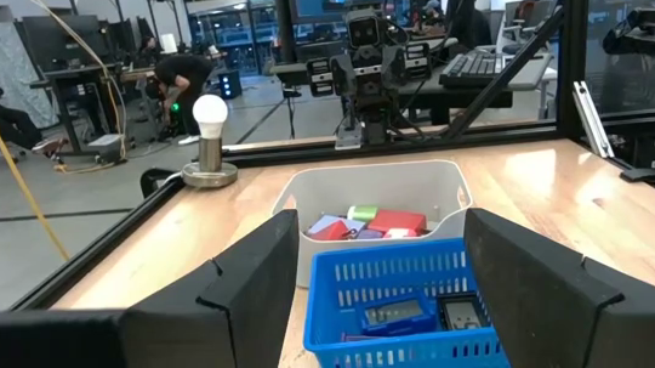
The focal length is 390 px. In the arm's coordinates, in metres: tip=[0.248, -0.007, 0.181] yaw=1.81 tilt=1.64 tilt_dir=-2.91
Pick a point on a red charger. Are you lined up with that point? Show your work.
Red charger: at (391, 218)
Spot straight below the gripper: below the picture
Offset right in the picture ≈ 0.028 m
Offset up in the picture ≈ 0.315 m
Picture right, in the arm's axes = (cos(yaw), sin(yaw)) = (cos(1.81), sin(1.81)) = (-0.237, 0.972)
Picture up, in the arm's axes = (-sin(yaw), cos(yaw)) = (-0.972, -0.237)
Move = offset right · picture right + offset up · picture up = 0.028 · (-0.237, 0.972) + 0.315 · (-0.972, -0.237) = (-0.313, -0.047) m
New position = tip + move = (0.248, -0.007) + (-0.313, -0.047) = (-0.065, -0.054) m
Length of the move = √((-0.313)² + (-0.047)²) = 0.317 m
Lined up (within 0.02 m)? 0.317 ≥ 0.02, so no
